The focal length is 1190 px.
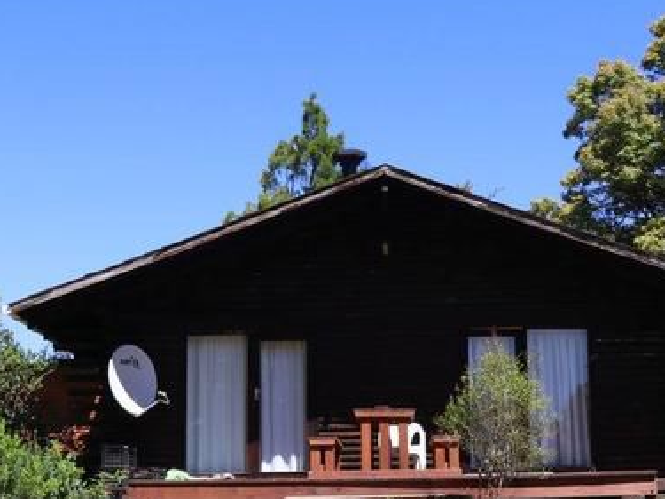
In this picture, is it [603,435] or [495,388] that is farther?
[603,435]

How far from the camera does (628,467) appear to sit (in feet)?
53.2

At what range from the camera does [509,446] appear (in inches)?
533

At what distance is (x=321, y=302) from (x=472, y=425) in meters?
3.75

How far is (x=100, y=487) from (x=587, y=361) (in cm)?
686

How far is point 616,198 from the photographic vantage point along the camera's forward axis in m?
29.7

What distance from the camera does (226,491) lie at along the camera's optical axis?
1391cm

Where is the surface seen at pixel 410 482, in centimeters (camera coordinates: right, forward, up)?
(91, 1376, -270)

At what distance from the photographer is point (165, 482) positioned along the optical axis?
554 inches

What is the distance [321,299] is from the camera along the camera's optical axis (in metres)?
16.7

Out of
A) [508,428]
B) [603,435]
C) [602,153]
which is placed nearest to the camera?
[508,428]

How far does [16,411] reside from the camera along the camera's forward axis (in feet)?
56.1

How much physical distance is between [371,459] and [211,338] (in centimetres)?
315

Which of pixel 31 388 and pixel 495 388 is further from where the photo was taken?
pixel 31 388

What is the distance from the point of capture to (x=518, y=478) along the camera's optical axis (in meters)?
13.7

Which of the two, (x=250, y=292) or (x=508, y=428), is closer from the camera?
(x=508, y=428)

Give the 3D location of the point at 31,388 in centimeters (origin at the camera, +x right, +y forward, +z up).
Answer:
(-429, 1711, -197)

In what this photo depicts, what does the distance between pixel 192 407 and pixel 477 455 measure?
4.69 metres

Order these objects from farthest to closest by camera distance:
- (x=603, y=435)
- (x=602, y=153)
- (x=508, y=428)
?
(x=602, y=153) > (x=603, y=435) > (x=508, y=428)

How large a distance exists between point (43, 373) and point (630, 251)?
8434mm

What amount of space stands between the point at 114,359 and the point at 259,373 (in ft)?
6.52

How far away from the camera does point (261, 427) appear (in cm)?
1653

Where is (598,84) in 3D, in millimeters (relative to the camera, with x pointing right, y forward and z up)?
(6948, 31116, 4306)
